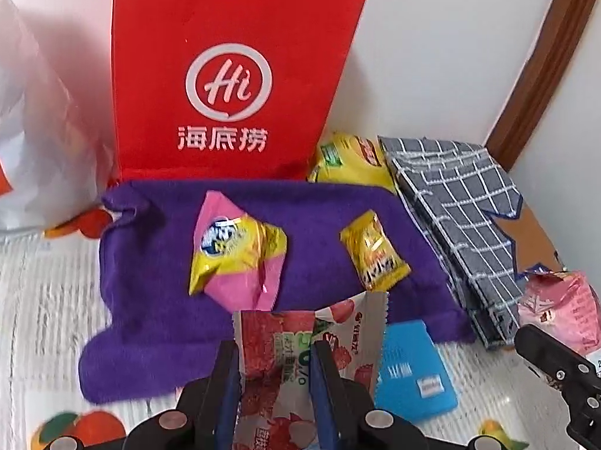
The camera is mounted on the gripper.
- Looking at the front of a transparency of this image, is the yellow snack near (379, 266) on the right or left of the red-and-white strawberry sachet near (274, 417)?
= right
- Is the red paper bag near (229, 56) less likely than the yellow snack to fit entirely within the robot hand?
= yes
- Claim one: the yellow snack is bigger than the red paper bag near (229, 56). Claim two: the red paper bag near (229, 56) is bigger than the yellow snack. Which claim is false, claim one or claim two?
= claim one
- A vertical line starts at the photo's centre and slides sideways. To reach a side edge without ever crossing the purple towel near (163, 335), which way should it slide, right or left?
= right
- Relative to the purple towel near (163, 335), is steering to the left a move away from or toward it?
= toward
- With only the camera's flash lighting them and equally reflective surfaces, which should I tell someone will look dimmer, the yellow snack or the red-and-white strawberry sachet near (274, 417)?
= the yellow snack
